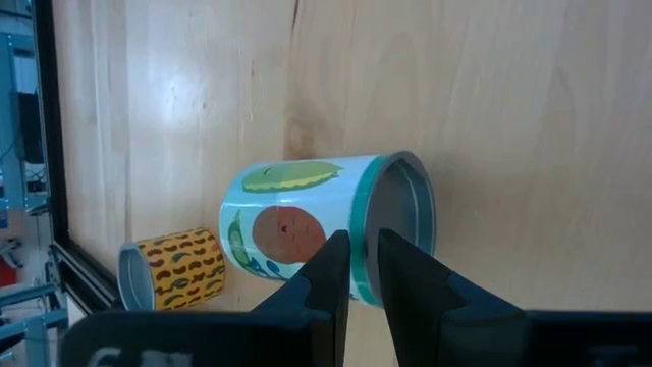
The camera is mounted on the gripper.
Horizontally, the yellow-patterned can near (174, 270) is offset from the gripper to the left.
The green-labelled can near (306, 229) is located 2.3 cm from the end effector's fingertips.
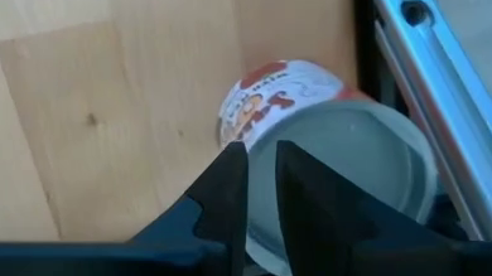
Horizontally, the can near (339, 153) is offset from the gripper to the right.
